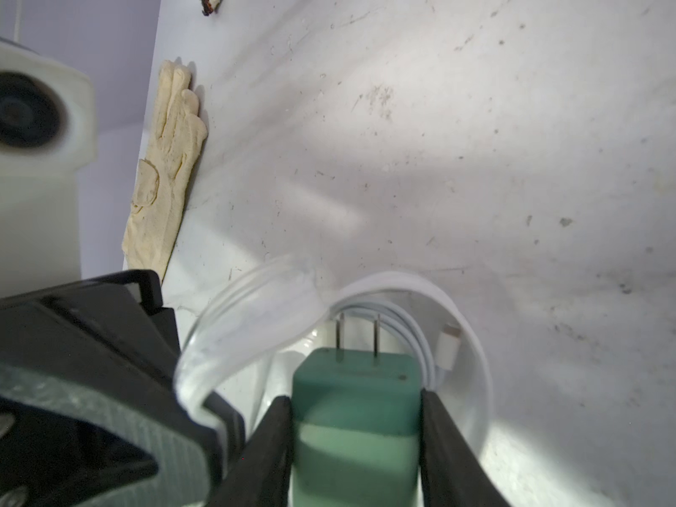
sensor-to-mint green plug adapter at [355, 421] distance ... 8.3 cm
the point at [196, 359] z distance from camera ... 7.0 cm
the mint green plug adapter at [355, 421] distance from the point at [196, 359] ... 4.6 cm
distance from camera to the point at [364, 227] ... 14.7 cm
